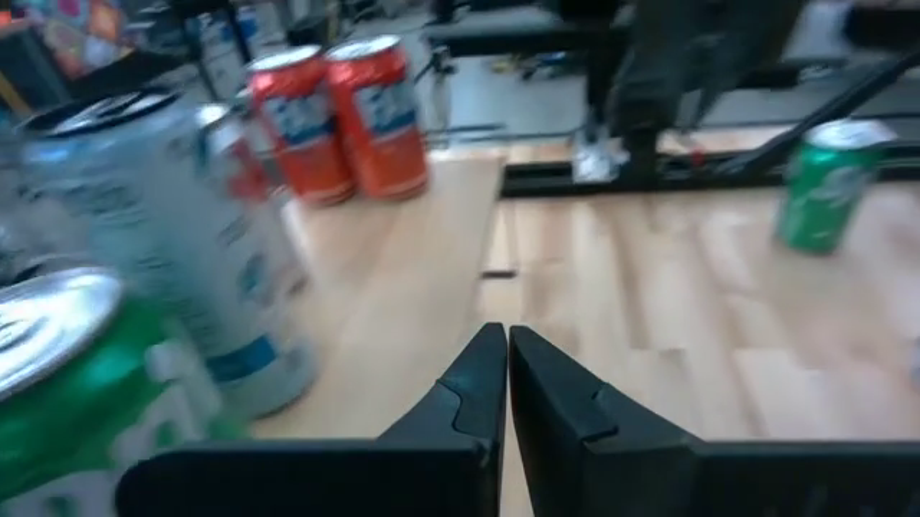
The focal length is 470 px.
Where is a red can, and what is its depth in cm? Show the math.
Position in the image: (368, 78)
Endpoints: (362, 41), (392, 197)
Size in pixels = sqrt((392 - 362)**2 + (197 - 41)**2) = 159 px
True size ~ 12.2 cm
Distance = focal length * true size / size in pixels = 470 * 12.2 / 159 = 36.1 cm
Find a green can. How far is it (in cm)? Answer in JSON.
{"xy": [831, 171], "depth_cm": 43.2}
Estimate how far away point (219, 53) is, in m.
4.115
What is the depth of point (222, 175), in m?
0.188
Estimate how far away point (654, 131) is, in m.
0.601
